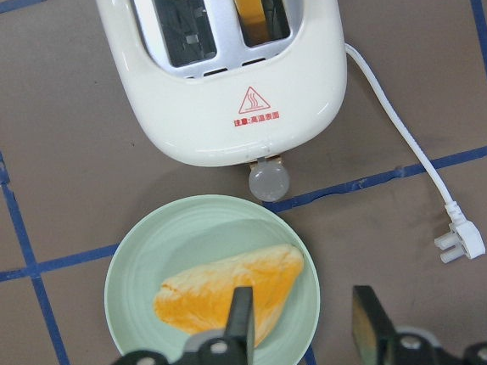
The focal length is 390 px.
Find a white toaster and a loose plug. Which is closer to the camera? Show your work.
White toaster: pixel (245, 107), depth ≈ 21.5 cm
Loose plug: pixel (458, 244), depth ≈ 37.3 cm
Comparison: 21.5 < 37.3
Answer: white toaster
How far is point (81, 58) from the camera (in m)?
0.365
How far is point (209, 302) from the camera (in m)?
0.341
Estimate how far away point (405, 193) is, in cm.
38.0
